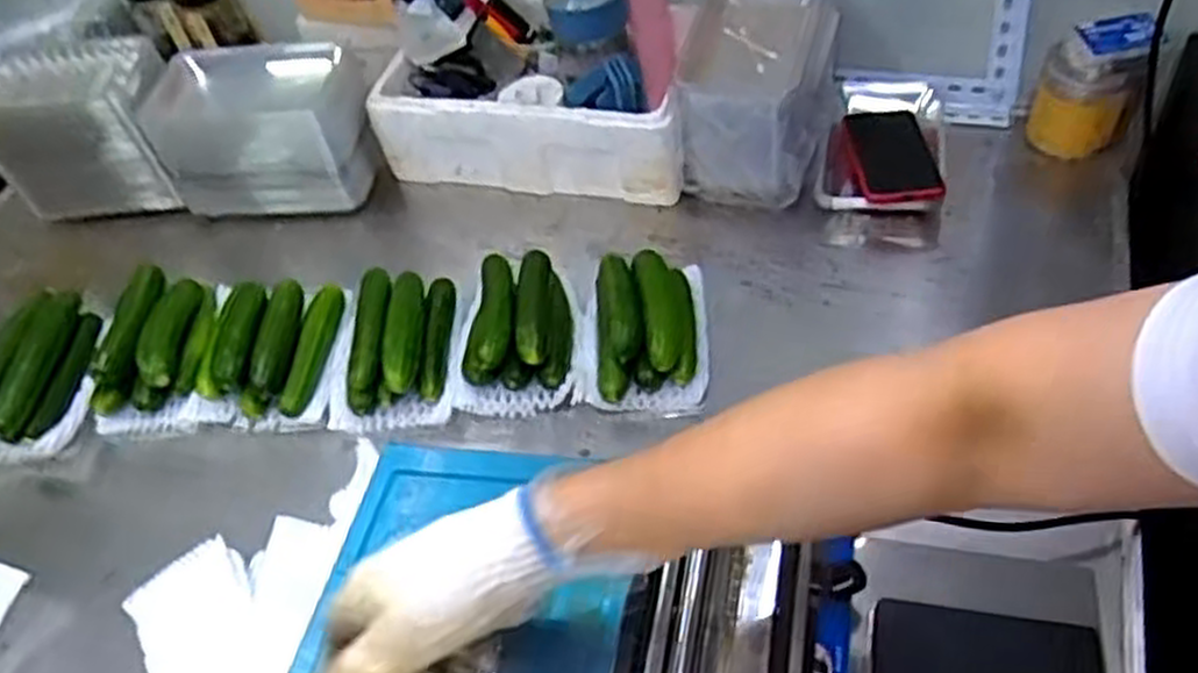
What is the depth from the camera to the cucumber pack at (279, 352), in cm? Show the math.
Opposite edges: (203, 348), (334, 348)
Real size across the view ≈ 11.9 cm
Size in pixels = 334 − 203 = 131 px
Focal length ≈ 920 px
Depth = focal length × real size / size in pixels = 920 × 11.9 / 131 = 83.6 cm
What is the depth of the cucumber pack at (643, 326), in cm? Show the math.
Opposite edges: (643, 249), (643, 412)
Real size across the view ≈ 14.4 cm
Size in pixels = 412 − 249 = 163 px
Depth = focal length × real size / size in pixels = 920 × 14.4 / 163 = 81.3 cm
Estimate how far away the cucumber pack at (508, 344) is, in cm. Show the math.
Opposite edges: (525, 252), (525, 416)
Real size across the view ≈ 14.7 cm
Size in pixels = 416 − 252 = 164 px
Depth = focal length × real size / size in pixels = 920 × 14.7 / 164 = 82.5 cm
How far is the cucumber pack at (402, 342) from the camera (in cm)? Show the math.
Opposite edges: (376, 267), (376, 434)
Real size across the view ≈ 15.0 cm
Size in pixels = 434 − 267 = 167 px
Depth = focal length × real size / size in pixels = 920 × 15.0 / 167 = 82.6 cm
